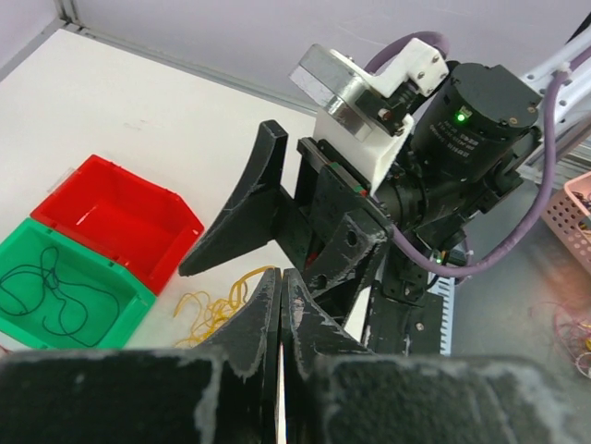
the point at (524, 247) observed depth - 71.8 centimeters.
front-most of the point at (211, 203), the point at (409, 163) - The point at (409, 163).
depth reading for the point at (133, 201) - 57.6 centimeters.
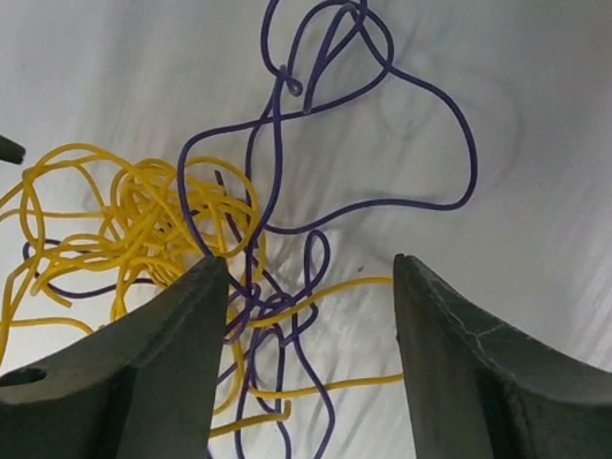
the point at (273, 3) observed depth - 19.4 centimeters.
front-most of the point at (501, 222), the point at (167, 37) - The point at (501, 222).
depth reading for the point at (421, 205) - 18.0 centimeters.
